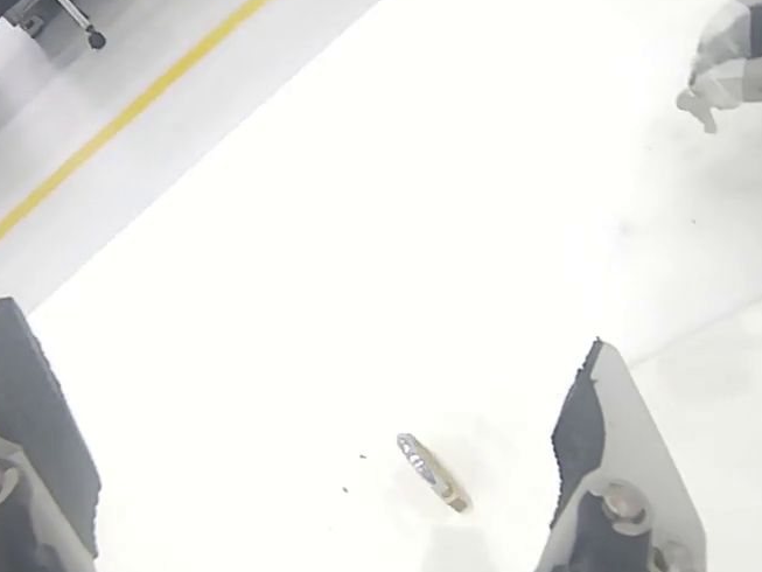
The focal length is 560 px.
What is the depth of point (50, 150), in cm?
213.8
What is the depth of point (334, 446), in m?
0.368
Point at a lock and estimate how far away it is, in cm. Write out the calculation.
Position in the image: (431, 474)
Opposite edges: (400, 433), (465, 509)
Size in the image = √((465 - 400)² + (509 - 433)²) = 100 px
Actual size ≈ 5.6 cm
Depth = focal length · actual size / size in the image = 560 · 5.6 / 100 = 31.4 cm
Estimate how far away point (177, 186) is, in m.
0.550
